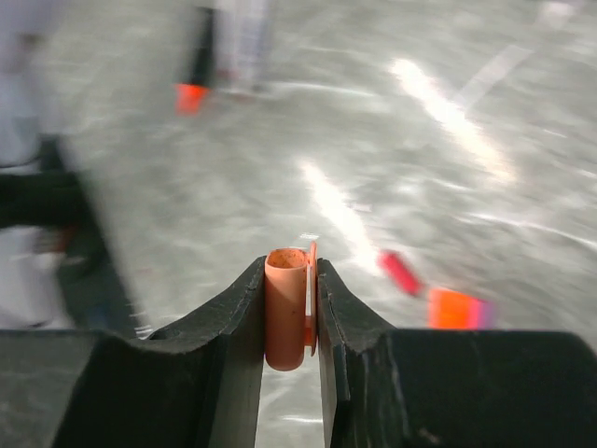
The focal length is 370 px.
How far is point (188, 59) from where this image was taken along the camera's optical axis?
0.361 meters

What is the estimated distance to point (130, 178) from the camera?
15.72 inches

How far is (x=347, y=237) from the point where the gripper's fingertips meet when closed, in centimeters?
12.0

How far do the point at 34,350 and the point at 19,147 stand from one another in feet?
2.178

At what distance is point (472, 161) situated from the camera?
0.224 meters

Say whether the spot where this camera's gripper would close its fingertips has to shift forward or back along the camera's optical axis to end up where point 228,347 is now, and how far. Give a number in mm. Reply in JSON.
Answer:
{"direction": "back", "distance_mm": 74}

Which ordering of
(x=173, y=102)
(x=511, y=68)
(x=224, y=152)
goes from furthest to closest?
(x=173, y=102)
(x=224, y=152)
(x=511, y=68)

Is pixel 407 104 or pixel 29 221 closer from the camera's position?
pixel 407 104

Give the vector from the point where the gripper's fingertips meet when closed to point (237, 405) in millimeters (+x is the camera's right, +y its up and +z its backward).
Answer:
(-11, -25, 63)

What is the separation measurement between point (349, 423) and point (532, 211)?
0.632 ft

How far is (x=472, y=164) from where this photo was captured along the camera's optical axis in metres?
0.224

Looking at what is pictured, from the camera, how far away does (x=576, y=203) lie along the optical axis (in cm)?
19.6

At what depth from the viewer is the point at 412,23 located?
247 millimetres

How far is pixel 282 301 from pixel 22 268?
0.551 metres

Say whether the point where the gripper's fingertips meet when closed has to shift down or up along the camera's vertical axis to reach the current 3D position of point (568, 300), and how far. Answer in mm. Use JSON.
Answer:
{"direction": "down", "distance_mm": 24}

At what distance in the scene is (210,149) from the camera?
1.112 feet

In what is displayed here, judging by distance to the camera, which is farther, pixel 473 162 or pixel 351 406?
pixel 473 162

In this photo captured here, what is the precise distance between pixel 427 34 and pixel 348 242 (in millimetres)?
150

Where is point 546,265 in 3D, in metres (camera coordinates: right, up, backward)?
(0.134, -0.024, -0.202)

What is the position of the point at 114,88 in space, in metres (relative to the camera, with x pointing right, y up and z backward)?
(-0.223, 0.156, -0.425)

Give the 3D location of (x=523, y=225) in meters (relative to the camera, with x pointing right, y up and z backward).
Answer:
(0.125, -0.002, -0.208)

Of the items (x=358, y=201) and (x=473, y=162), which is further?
(x=358, y=201)

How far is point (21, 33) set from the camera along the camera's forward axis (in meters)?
0.547

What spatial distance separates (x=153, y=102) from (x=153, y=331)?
0.238m

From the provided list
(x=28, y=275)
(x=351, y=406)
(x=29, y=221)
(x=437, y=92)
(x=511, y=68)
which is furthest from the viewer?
(x=28, y=275)

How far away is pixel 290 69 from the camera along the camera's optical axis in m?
0.297

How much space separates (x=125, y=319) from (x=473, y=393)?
0.421 metres
